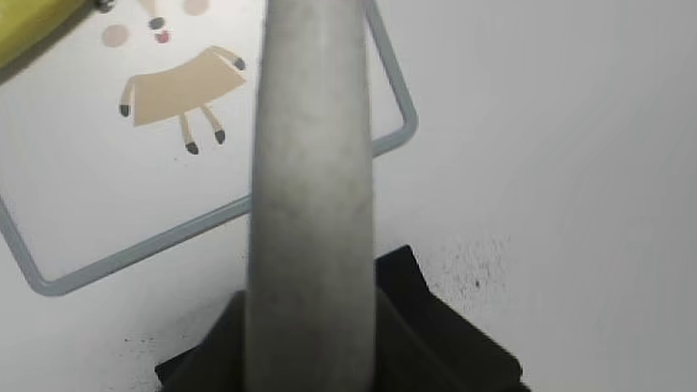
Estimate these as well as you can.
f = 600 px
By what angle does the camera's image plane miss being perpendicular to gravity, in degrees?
approx. 11°

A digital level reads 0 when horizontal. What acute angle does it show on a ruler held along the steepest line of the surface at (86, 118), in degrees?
approx. 0°

